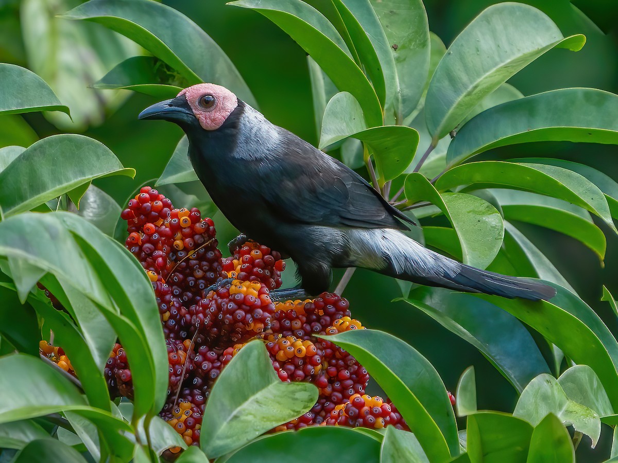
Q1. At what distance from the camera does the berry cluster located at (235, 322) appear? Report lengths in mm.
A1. 591 mm.

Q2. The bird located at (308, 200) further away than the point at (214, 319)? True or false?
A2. True.

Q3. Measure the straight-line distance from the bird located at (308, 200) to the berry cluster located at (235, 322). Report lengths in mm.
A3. 198 mm.

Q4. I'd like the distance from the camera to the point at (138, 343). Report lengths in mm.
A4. 494 mm.

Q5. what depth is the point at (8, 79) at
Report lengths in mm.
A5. 617 mm.

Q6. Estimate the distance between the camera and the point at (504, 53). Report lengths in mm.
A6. 745 mm.

